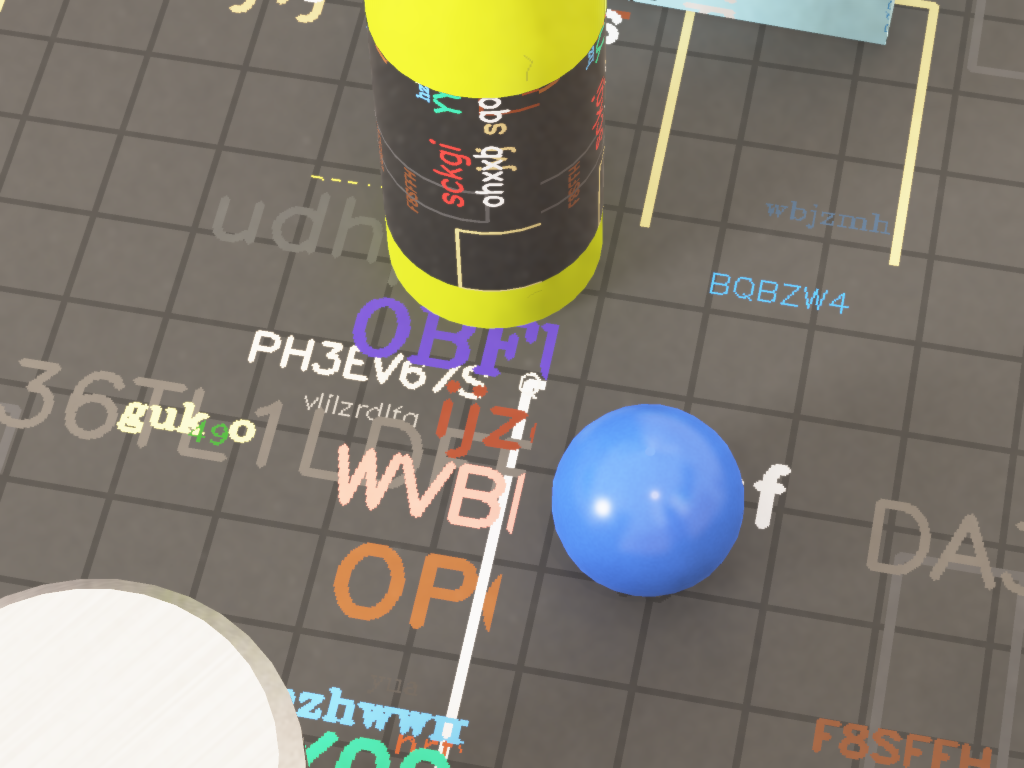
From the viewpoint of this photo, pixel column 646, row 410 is 58.2 centimetres away.
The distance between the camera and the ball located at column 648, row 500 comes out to 56.9 centimetres.
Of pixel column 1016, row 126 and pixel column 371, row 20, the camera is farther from pixel column 1016, row 126.
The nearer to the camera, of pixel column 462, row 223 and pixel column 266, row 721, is pixel column 266, row 721.
